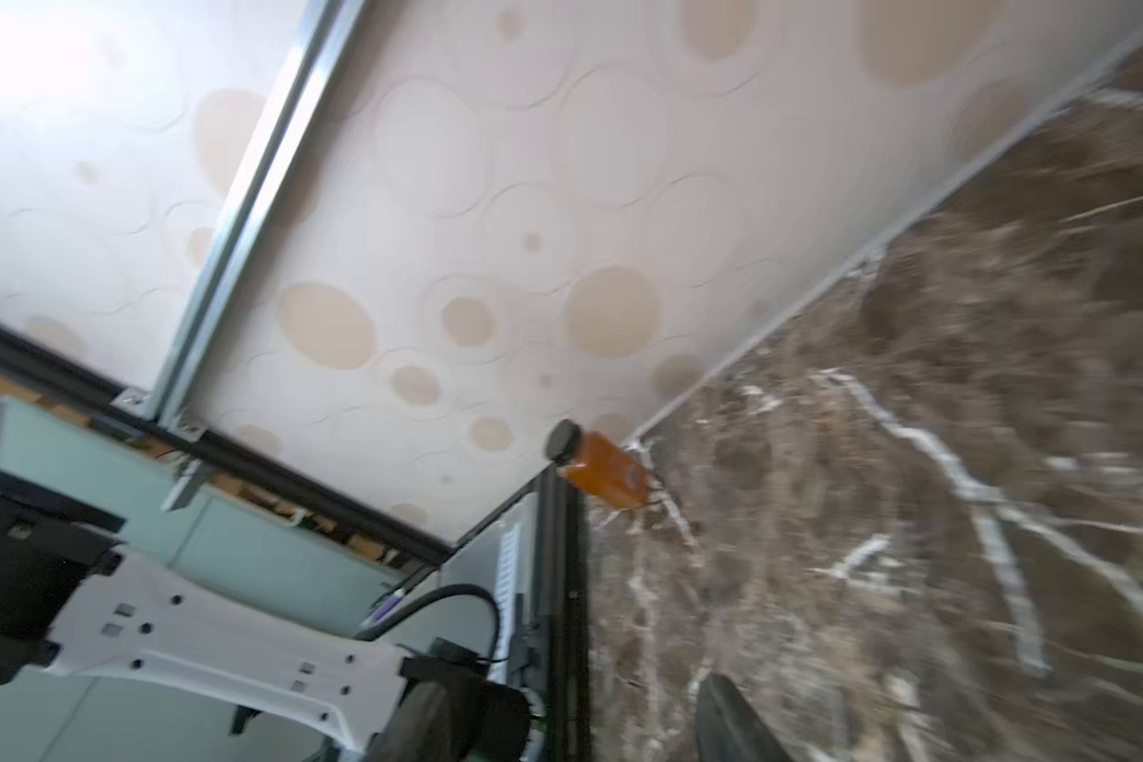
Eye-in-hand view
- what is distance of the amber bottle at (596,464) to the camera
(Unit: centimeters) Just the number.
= 44.9
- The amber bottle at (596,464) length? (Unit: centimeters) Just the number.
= 11.7
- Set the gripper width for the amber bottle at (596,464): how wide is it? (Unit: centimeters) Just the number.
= 5.1
